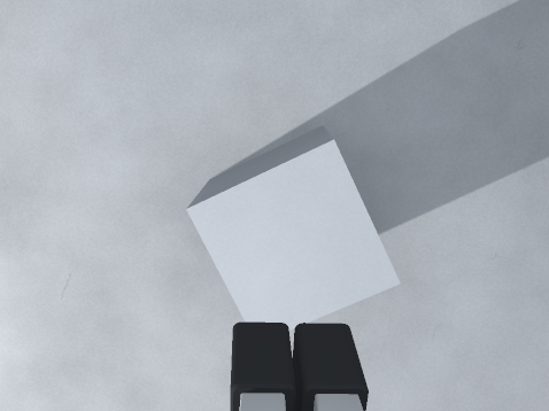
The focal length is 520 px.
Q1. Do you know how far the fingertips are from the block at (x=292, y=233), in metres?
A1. 0.048 metres.

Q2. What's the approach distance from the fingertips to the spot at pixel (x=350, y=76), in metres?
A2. 0.098 metres.

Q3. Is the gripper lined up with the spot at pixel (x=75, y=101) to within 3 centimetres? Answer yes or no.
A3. No.

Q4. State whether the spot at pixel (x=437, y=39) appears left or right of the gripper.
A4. Right.

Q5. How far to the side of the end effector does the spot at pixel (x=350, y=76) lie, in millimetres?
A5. 28 millimetres to the right.

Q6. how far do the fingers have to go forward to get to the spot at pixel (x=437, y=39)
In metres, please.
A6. 0.098 metres.

